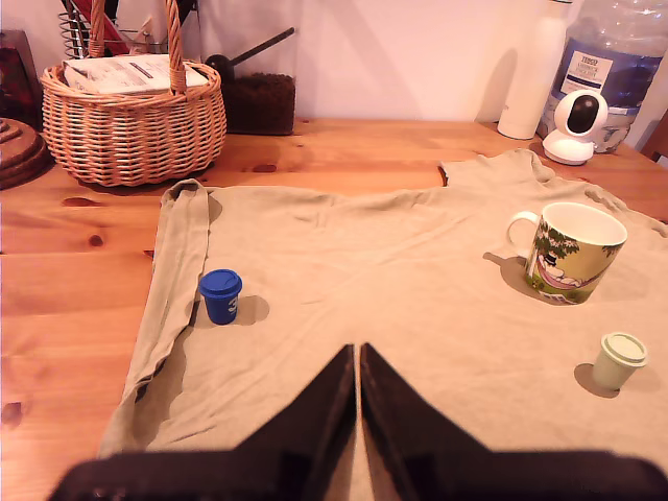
Input: Give me the direct distance from the surface at (419, 209) to the surface at (501, 139). Round it. Don't use digits.
Output: thirty-five centimetres
Input: Quick one: depth of the beige cloth near (396, 261)? Round it. Don't use digits.
Output: fifty-two centimetres
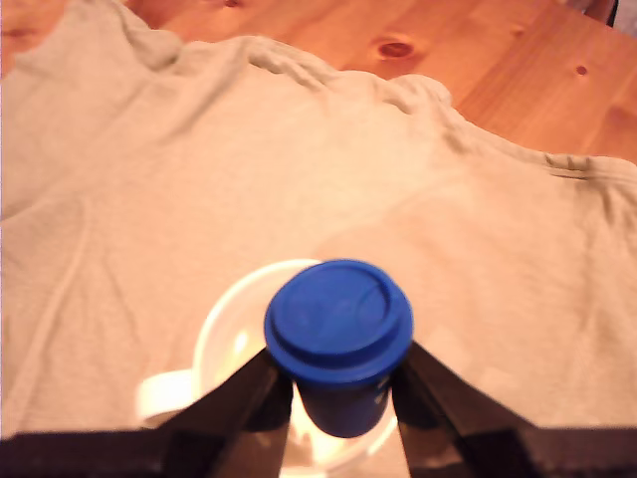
Input: Give me the direct distance from the surface at (14, 98) to the blue capsule near (338, 323). Round it. Don't use digits.
Output: thirty-three centimetres
Input: Quick one: depth of the blue capsule near (338, 323)? Round it. Don't use digits.
Output: ten centimetres
